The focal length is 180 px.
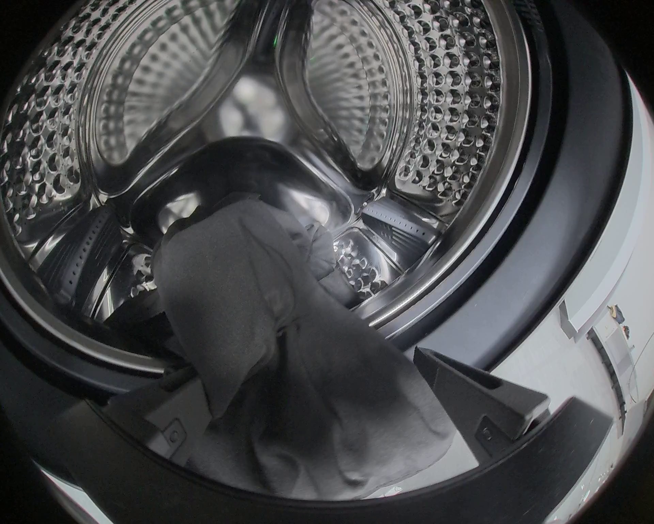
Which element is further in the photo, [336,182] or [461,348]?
[336,182]

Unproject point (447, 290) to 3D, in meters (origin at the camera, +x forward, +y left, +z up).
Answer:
(0.112, -0.088, -0.021)

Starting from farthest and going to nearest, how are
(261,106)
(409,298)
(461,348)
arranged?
(261,106)
(409,298)
(461,348)

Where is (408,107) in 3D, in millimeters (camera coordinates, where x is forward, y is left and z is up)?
(218, -137, 257)

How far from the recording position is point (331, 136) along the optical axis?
0.228 m

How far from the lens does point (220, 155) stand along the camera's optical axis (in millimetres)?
177

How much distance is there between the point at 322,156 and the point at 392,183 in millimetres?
139

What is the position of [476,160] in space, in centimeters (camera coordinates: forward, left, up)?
(16.1, -19.0, 12.8)

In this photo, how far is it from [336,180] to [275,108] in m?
0.147

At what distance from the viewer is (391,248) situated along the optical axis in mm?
264

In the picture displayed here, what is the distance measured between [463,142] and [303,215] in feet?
0.884

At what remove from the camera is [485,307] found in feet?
0.301

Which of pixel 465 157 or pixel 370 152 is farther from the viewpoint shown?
pixel 370 152

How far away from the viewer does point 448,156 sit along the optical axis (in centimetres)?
19.4

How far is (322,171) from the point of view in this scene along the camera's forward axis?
258 millimetres

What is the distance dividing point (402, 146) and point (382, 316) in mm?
289

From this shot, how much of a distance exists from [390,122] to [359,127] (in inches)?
2.50

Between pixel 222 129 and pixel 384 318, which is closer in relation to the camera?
pixel 384 318

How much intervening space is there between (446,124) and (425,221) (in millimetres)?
147

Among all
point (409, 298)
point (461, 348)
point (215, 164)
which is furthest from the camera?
point (215, 164)

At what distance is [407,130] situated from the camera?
0.239m

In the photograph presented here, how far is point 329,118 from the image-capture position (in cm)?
20.7

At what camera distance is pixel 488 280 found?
0.093 metres
